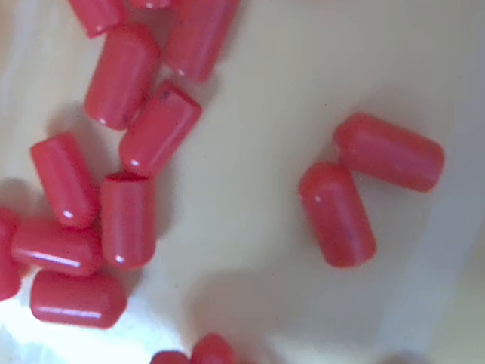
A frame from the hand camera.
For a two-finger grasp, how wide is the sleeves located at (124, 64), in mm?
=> 11 millimeters
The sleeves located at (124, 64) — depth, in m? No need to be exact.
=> 0.10 meters
